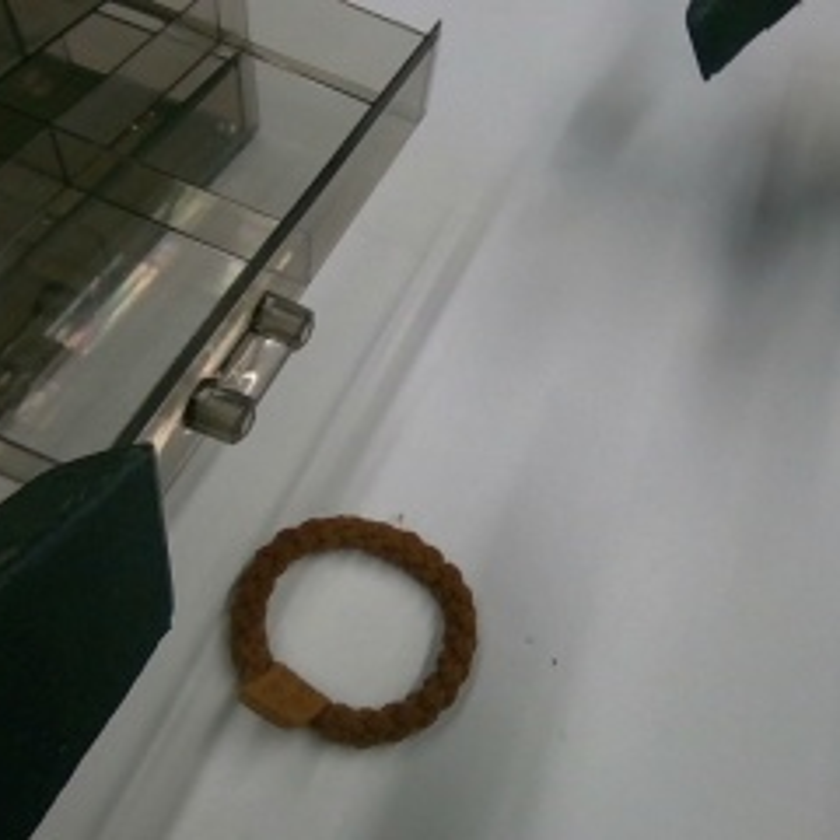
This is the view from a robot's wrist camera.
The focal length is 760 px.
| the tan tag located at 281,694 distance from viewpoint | 15.9 centimeters |
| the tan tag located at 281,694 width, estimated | 1.4 centimeters |
